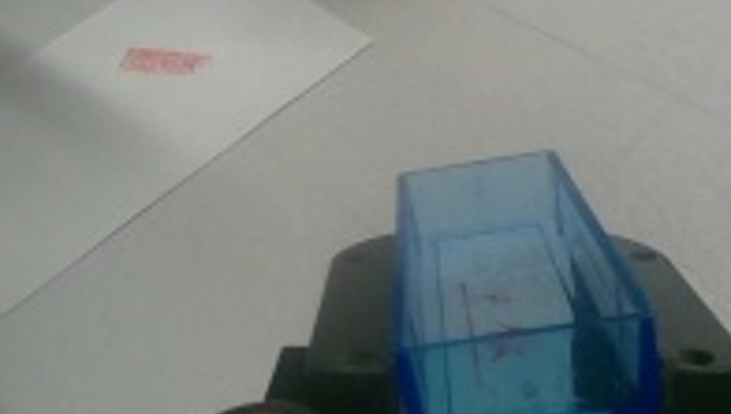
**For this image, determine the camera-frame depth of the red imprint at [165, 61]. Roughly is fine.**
roughly 301mm

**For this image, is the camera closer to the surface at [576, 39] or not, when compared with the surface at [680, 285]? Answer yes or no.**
no

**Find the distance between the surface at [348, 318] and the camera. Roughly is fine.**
roughly 88mm

